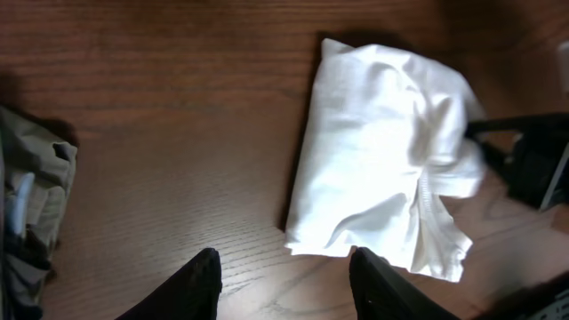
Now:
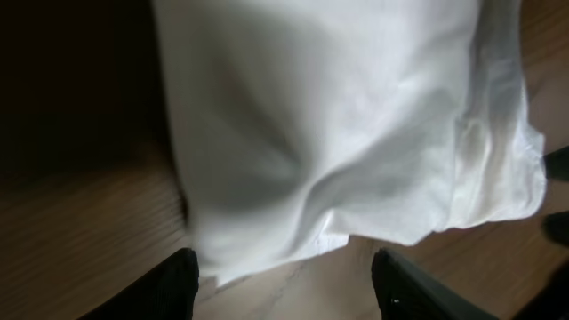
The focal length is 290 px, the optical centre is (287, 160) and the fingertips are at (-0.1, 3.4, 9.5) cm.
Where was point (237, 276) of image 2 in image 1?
[299, 253]
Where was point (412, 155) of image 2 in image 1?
[386, 216]
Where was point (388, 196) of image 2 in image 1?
[372, 230]
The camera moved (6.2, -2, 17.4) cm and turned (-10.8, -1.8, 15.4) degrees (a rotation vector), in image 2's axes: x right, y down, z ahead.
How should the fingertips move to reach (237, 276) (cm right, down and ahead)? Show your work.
Match in image 1: (299, 253)
Lens distortion: small
Without the rotation = (299, 253) rotated by (10.8, 1.8, -15.4) degrees = (324, 189)
Disparity in x = 324 - 237 = 87 px
Pixels from centre = 324 - 287 = 37 px
Depth = (focal length * move right - pixels from centre * move ahead) / disparity = (290 * 6.2 - 37 * 17.4) / 87 = (1798 - 643.8) / 87 = 1154.2 / 87 = 13.3 cm
Right of the camera = (x - centre x) * depth / focal length = (237 - 287) * 13.3 / 290 = -2.3 cm
Down from the camera = (y - centre y) * depth / focal length = (276 - 160) * 13.3 / 290 = 5.3 cm
Offset = (right, down, depth) - fingertips = (-2.3, 5.3, 13.3) - (-0.1, 3.4, 9.5) = (-2.2, 1.9, 3.8) cm
Between the fingers? no
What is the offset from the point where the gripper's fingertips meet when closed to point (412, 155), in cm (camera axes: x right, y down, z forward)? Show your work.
Match in image 1: (386, 216)
Lens distortion: small, but the shift is too small to rely on once the turn is undone
Depth by eye ~ 14.1 cm
Right of the camera = (x - centre x) * depth / focal length = (412 - 287) * 14.1 / 290 = 6.1 cm
Down from the camera = (y - centre y) * depth / focal length = (155 - 160) * 14.1 / 290 = -0.2 cm
Offset = (right, down, depth) - fingertips = (6.1, -0.2, 14.1) - (-0.1, 3.4, 9.5) = (6.2, -3.6, 4.6) cm
Between the fingers? no
